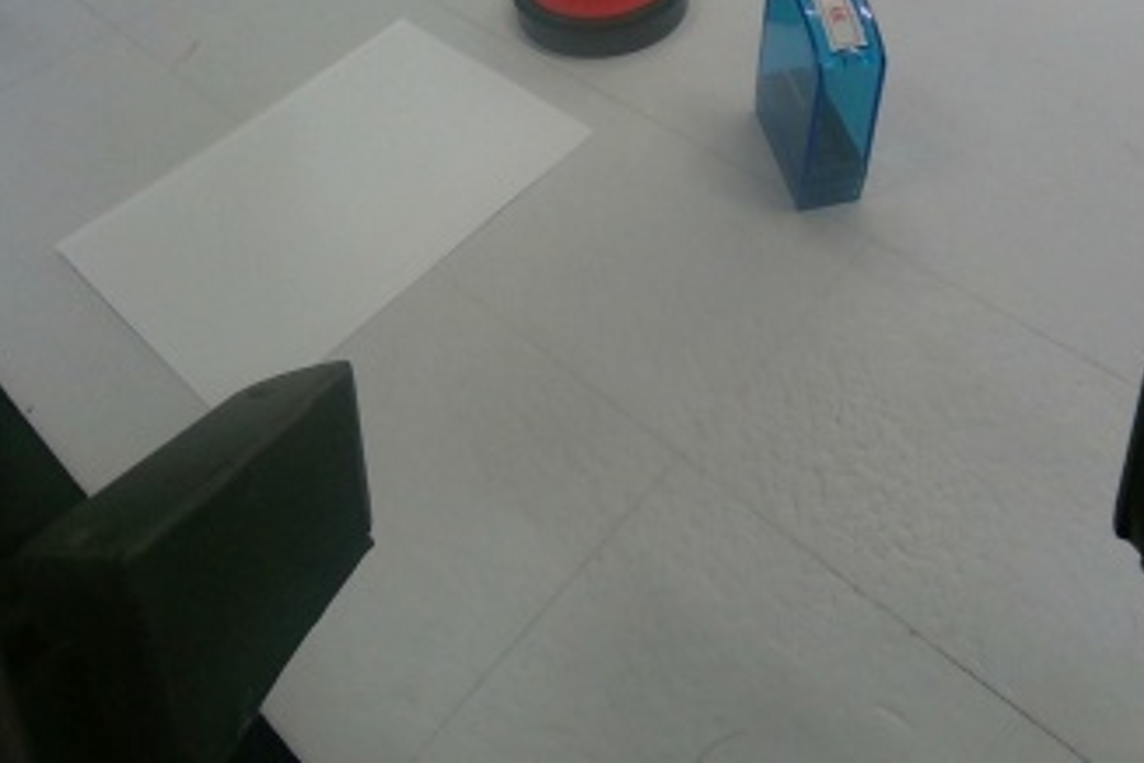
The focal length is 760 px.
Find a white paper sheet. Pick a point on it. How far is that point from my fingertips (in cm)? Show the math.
Where the fingertips would meet: pixel (730, 386), depth ≈ 11.2 cm
White paper sheet: pixel (271, 243), depth ≈ 24.5 cm
Forward = object depth − fingertip depth = 24.5 − 11.2 = 13.3 cm
Right of the fingertips ≈ -13.8 cm
Down from the fingertips ≈ -3.8 cm
Total distance = √(forward² + right² + down²) = √(13.3² + (-13.8)² + (-3.8)²) = 19.5 cm
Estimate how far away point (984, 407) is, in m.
0.201
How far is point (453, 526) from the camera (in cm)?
19.2
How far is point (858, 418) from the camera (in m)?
0.202
